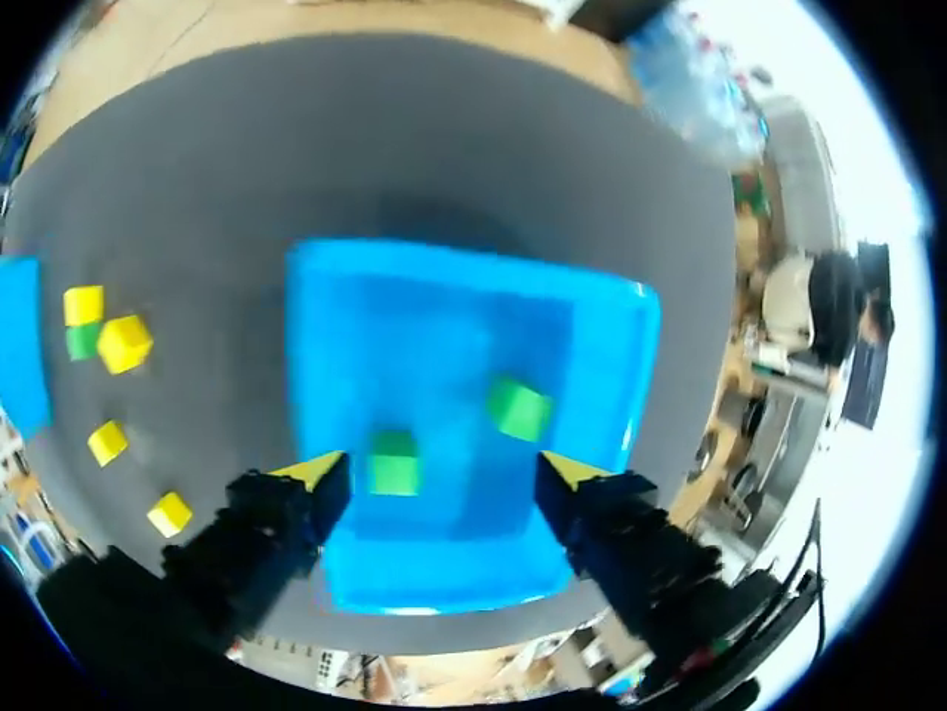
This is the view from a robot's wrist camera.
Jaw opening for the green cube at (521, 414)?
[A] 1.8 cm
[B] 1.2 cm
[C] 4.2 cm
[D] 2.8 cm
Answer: [C]
